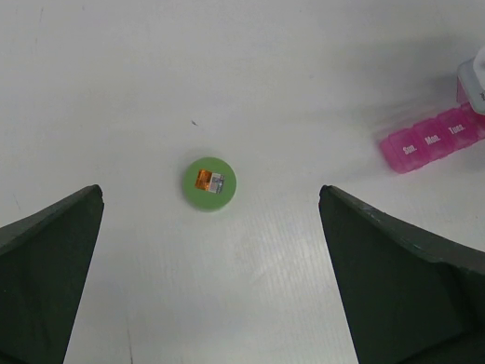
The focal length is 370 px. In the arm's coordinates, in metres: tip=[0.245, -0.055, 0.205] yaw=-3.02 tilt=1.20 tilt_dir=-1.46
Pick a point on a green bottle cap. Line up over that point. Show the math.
Green bottle cap: pixel (208, 179)
Going straight down, the gripper lands at: (206, 236)
Error right in the picture ≈ 0.002 m
Error up in the picture ≈ 0.049 m
Picture right, in the arm's axes = (cos(yaw), sin(yaw)) = (cos(-3.02), sin(-3.02)) = (-0.993, -0.121)
Picture up, in the arm's axes = (-sin(yaw), cos(yaw)) = (0.121, -0.993)
Move = error right × picture right + error up × picture up = 0.002 × (-0.993, -0.121) + 0.049 × (0.121, -0.993) = (0.004, -0.049) m
Target = tip + move = (0.245, -0.055) + (0.004, -0.049) = (0.249, -0.104) m
Distance to move = √(0.004² + (-0.049)²) = 0.049 m
Lined up to begin with (within 0.02 m)? 0.049 ≥ 0.02, so no
